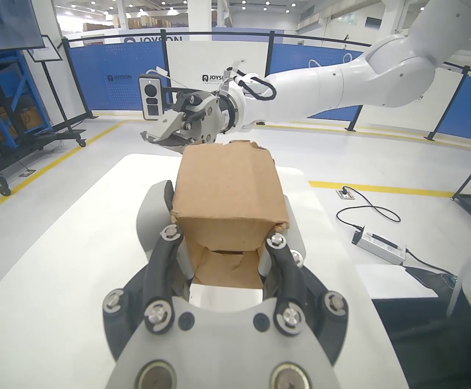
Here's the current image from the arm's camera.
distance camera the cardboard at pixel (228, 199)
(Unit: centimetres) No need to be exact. It's about 10 centimetres away.
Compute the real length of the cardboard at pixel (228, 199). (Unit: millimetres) I'd put the cardboard at pixel (228, 199) at 101 millimetres.
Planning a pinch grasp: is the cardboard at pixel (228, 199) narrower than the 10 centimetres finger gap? Yes.
